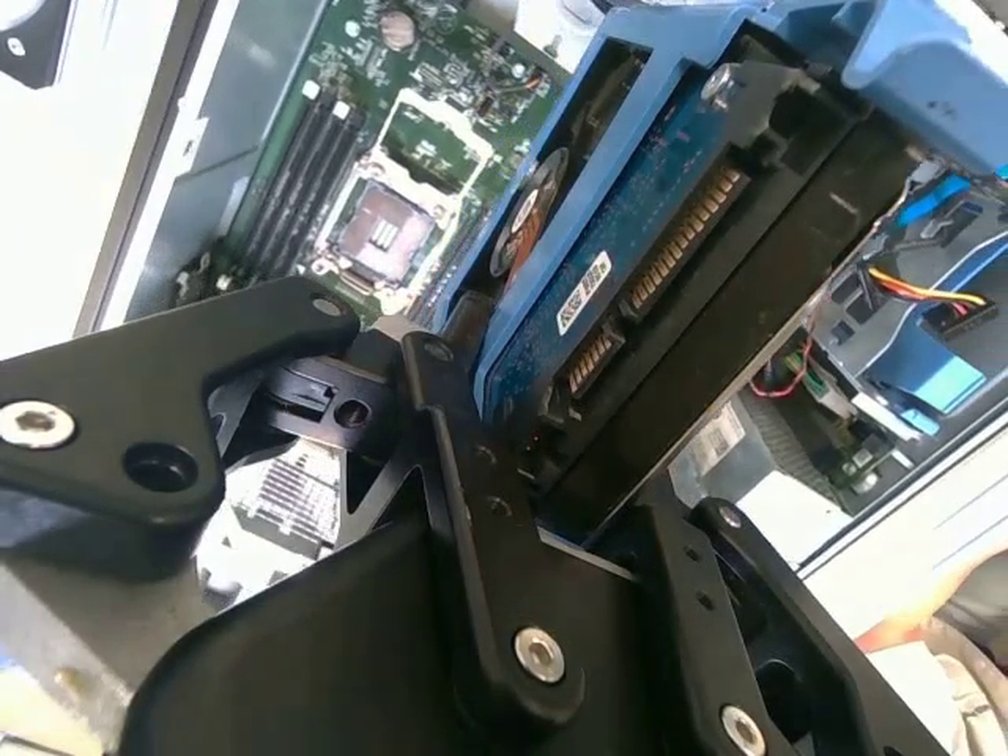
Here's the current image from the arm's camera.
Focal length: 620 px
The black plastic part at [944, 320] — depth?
From the lens, the black plastic part at [944, 320] is about 271 mm away.
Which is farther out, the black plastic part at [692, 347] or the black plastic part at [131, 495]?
Between the black plastic part at [692, 347] and the black plastic part at [131, 495], the one lying at greater depth is the black plastic part at [692, 347].
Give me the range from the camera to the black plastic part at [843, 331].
The camera is separated from the black plastic part at [843, 331] by 341 mm.
